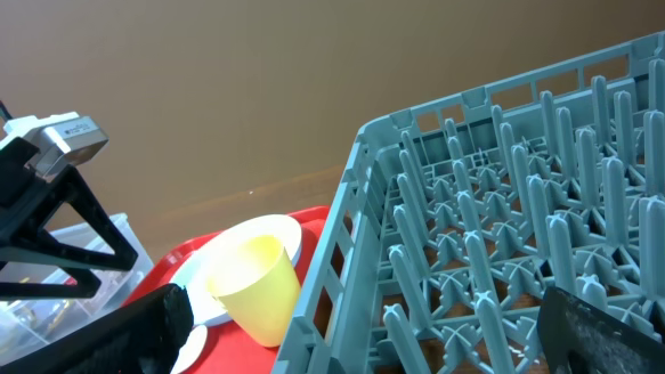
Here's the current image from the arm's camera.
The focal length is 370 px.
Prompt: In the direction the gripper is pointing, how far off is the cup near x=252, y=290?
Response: 15.6 cm

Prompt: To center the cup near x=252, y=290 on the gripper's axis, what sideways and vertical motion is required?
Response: left 8.8 cm; down 14.1 cm

